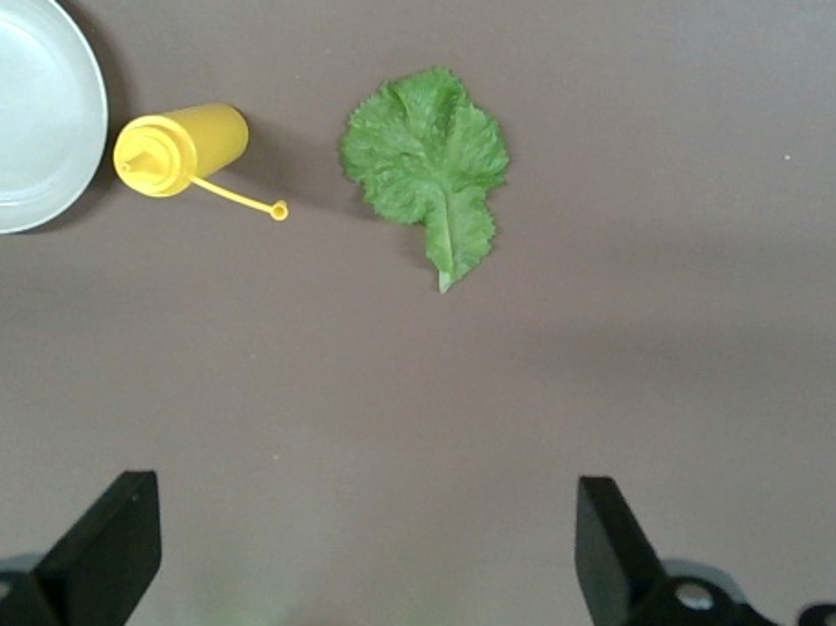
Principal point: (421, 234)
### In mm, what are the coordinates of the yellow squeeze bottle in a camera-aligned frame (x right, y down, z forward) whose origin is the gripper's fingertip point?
(-133, -105, 235)

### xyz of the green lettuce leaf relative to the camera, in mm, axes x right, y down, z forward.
(1, -60, 529)

